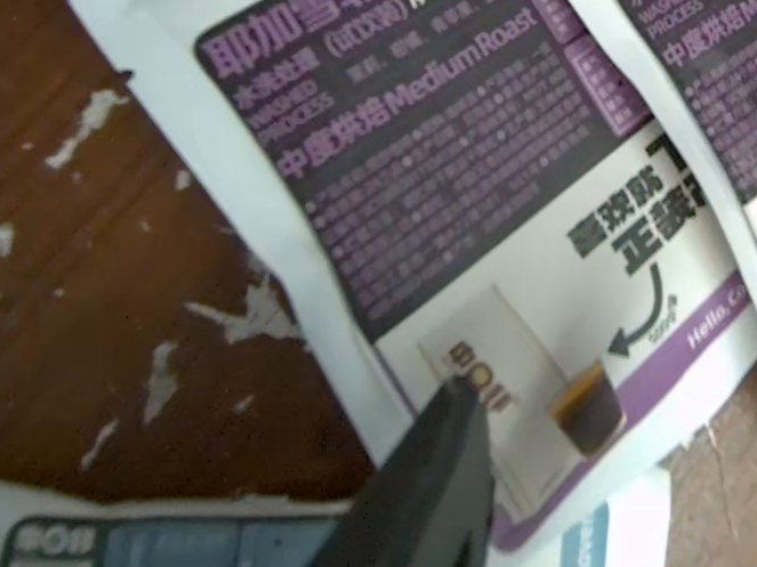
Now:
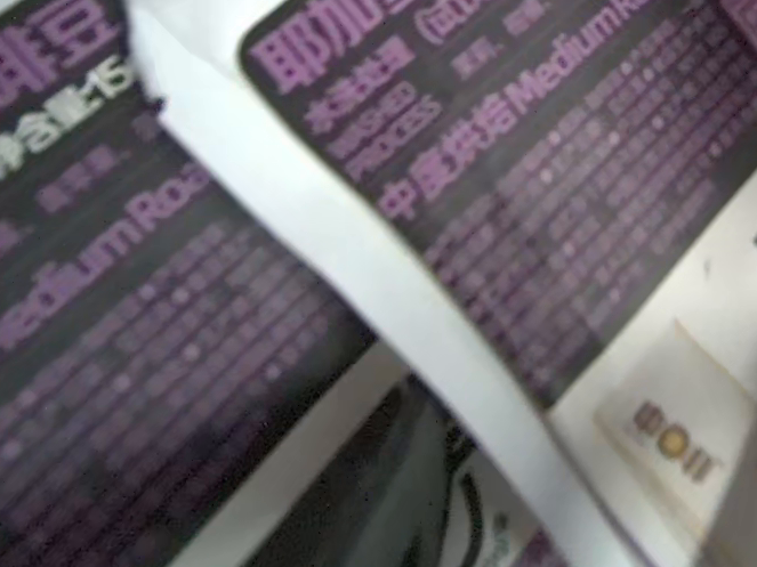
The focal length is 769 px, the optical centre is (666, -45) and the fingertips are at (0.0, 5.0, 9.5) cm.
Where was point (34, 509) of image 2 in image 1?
[415, 199]
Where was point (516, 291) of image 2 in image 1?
[735, 126]
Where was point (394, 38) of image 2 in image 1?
out of view
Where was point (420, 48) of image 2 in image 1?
out of view
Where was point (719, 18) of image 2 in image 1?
out of view
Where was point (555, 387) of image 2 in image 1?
[750, 191]
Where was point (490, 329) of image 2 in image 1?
[717, 144]
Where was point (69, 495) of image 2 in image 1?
[432, 198]
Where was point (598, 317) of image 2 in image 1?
out of view
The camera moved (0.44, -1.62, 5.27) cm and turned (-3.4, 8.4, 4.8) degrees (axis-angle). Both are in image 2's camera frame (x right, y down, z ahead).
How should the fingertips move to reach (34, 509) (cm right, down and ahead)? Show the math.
Match in image 1: (415, 199)
Lens distortion: small
With the camera's turn undone = (415, 199) rotated by (3.4, -8.4, -4.8) degrees = (310, 188)
Shift in y = 188 - 509 = -321 px
Pixels from centre = 188 - (-45) = 233 px
Depth = (focal length * move down - pixels from centre * move ahead) / shift = (769 * (-1.62) - 233 * 5.27) / (-321) = (-1245.78 - 1227.91) / (-321) = -2473.69 / (-321) = 7.7 cm
Right of the camera ≈ -6.4 cm
Down from the camera ≈ 5.2 cm
Offset = (right, down, depth) - fingertips = (-6.4, 5.2, 7.7) - (0.0, 5.0, 9.5) = (-6.4, 0.2, -1.8) cm
Between the fingers? no
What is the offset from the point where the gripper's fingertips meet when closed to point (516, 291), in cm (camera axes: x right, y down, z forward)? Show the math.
Match in image 1: (735, 126)
Lens distortion: small
With the camera's turn undone = (735, 126) rotated by (3.4, -8.4, -4.8) degrees = (634, 77)
Shift in y = 77 - 291 = -214 px
Pixels from centre = 77 - (-45) = 122 px
Depth = (focal length * move down - pixels from centre * move ahead) / shift = (769 * (-1.62) - 122 * 5.27) / (-214) = (-1245.78 - 642.94) / (-214) = -1888.72 / (-214) = 8.8 cm
Right of the camera ≈ -1.7 cm
Down from the camera ≈ 3.6 cm
Offset = (right, down, depth) - fingertips = (-1.7, 3.6, 8.8) - (0.0, 5.0, 9.5) = (-1.7, -1.4, -0.7) cm
Between the fingers? maybe
